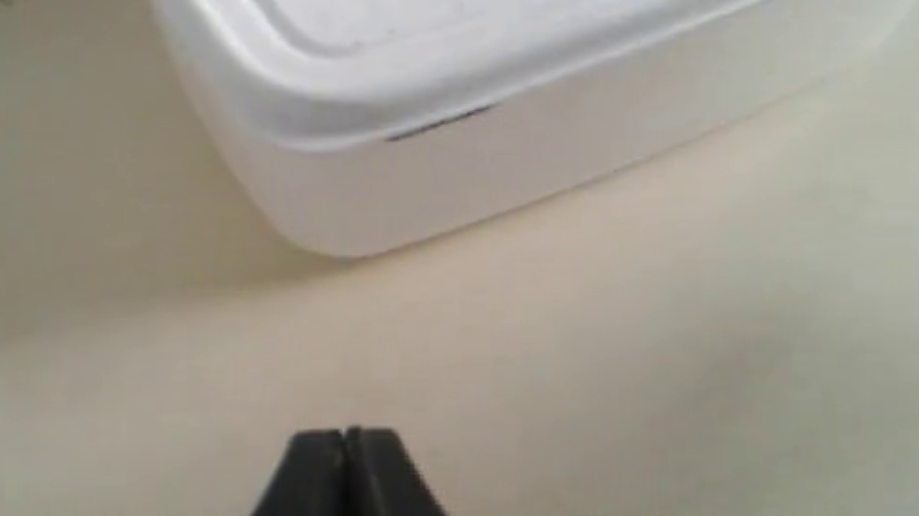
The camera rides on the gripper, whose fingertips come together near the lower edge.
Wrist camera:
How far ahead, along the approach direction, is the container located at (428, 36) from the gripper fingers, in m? Approx. 0.067 m.
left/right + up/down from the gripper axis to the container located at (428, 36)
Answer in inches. Right 0.6 in / up 1.9 in.
